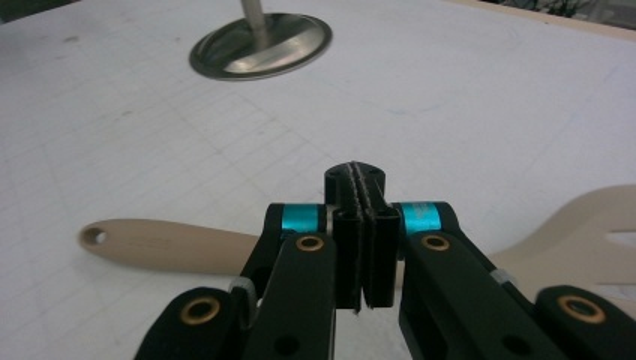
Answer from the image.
Q1. Estimate how far from the lens the wooden spatula at pixel [168, 245] is. (in mm)
A1. 155 millimetres

Q2. Compute the depth of the surface at [27, 78] in camera coordinates. (in mm)
A2. 342 millimetres

Q3. Tell me by how much the surface at [203, 17] is farther from the camera than the surface at [426, 194]. (in mm)
A3. 239 millimetres

Q4. Tell me the distance from the viewpoint to the surface at [86, 344]. (in mm)
A4. 142 millimetres

